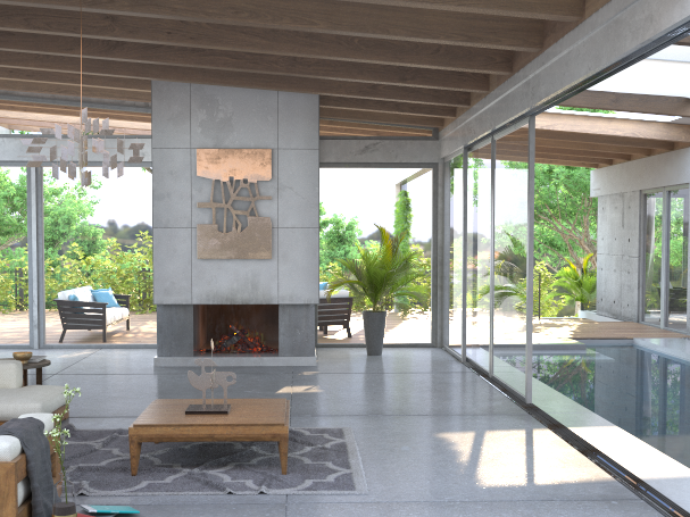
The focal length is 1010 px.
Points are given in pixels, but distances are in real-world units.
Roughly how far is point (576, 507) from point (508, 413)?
323 cm

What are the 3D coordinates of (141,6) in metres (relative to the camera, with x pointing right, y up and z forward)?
(-1.65, 2.04, 8.23)

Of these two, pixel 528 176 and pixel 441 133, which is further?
pixel 441 133

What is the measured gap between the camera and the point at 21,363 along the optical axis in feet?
28.7

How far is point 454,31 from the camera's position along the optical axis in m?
8.35

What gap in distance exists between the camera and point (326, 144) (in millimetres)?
14540

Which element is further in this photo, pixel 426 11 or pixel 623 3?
pixel 426 11

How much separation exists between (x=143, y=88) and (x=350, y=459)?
7.21m

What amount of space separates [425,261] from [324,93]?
3729 mm

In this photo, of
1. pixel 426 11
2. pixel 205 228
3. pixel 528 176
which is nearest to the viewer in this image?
pixel 426 11

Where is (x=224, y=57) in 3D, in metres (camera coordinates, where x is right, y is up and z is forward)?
(-1.26, 2.09, 10.60)

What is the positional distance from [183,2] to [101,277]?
7.02m

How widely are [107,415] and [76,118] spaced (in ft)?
21.9

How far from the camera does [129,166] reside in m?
14.4

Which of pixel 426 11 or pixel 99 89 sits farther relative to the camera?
pixel 99 89

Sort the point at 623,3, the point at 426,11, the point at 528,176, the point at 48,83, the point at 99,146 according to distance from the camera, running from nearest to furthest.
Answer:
the point at 623,3 → the point at 99,146 → the point at 426,11 → the point at 528,176 → the point at 48,83

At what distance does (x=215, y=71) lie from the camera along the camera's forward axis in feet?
38.6

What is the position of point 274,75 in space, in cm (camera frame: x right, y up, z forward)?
(-82, 212, 1180)

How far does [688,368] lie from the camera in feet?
41.8

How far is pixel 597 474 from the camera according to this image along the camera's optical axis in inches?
264

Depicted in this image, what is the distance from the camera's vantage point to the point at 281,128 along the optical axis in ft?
40.8

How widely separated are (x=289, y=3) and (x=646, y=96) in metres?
6.79

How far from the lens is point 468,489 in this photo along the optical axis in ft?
20.6
